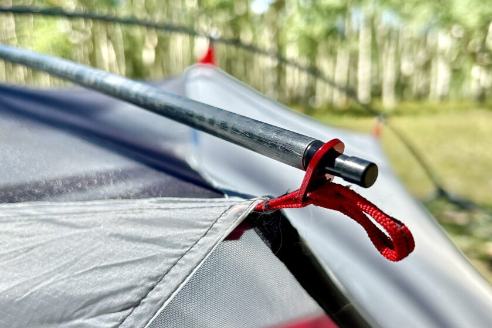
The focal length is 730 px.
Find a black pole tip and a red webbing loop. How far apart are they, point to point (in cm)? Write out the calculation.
Black pole tip: pixel (356, 170), depth: about 20.6 cm
Red webbing loop: pixel (347, 206), depth: about 22.5 cm
Gap in the image plane: about 1.1 cm
Depth gap = 22.5 - 20.6 = 1.9 cm
Distance = sqrt(gap in the image plane^2 + depth gap^2) = sqrt(1.1^2 + 1.9^2) = 2.2 cm
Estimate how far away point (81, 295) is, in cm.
23.9
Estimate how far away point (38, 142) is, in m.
0.30
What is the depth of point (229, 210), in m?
0.26
